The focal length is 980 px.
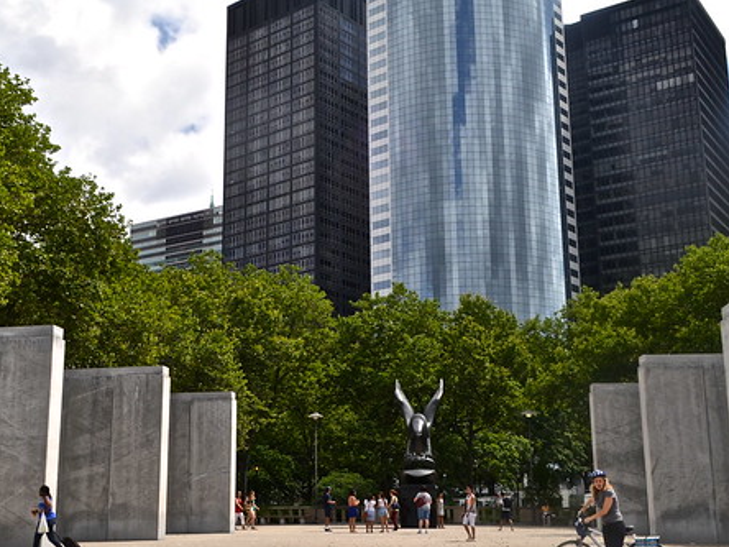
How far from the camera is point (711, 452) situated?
85.6 feet

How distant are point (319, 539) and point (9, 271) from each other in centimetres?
1160

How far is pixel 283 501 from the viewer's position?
197 feet

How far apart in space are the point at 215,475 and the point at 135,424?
6614mm

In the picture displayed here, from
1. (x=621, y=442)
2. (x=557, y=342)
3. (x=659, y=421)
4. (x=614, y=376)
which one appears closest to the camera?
(x=659, y=421)

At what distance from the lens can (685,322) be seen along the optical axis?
154 ft

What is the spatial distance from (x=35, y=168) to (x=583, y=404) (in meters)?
35.6

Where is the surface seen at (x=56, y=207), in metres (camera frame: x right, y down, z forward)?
(-9.80, -2.10, 31.40)

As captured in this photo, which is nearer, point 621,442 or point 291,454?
point 621,442

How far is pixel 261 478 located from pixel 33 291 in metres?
28.6

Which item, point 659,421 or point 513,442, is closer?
point 659,421

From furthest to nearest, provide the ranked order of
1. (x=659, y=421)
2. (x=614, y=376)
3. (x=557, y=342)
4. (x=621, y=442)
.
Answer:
(x=557, y=342) > (x=614, y=376) > (x=621, y=442) > (x=659, y=421)

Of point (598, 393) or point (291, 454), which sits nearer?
point (598, 393)

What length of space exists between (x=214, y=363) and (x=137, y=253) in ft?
25.7

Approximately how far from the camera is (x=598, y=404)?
31.7 metres

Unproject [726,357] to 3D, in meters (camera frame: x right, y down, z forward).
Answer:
(7.43, 1.72, 19.95)

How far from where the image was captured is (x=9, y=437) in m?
22.2

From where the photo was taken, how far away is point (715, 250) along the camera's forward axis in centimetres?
4955

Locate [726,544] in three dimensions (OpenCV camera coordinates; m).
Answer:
(9.30, 6.95, 25.11)

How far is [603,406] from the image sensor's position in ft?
104

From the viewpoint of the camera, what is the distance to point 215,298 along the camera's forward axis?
2096 inches

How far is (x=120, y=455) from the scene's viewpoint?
27.9 metres

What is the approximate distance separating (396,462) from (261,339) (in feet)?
33.1
